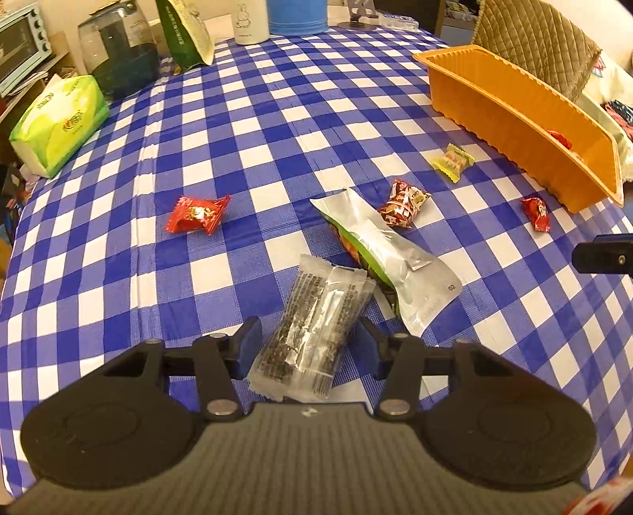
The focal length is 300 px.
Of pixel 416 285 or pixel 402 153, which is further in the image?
pixel 402 153

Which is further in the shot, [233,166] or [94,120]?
[94,120]

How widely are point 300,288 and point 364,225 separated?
0.06 meters

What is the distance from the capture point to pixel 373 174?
0.24 metres

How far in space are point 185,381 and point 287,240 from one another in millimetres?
119

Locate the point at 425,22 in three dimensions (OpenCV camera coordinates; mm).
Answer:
(447, -877, 820)

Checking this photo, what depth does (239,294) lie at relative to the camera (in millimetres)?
190

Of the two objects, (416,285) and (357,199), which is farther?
(357,199)

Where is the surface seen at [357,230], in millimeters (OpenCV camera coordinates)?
(31, -13, 190)

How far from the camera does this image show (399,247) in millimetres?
181

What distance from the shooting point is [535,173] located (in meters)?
0.24

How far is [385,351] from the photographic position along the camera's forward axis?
98 mm

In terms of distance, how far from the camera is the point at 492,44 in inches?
25.53

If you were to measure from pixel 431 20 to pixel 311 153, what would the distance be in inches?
42.59

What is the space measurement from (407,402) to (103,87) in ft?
1.77

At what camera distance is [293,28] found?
0.46 metres

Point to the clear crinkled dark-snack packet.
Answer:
(313, 329)

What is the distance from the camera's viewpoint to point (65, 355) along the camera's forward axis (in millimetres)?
160
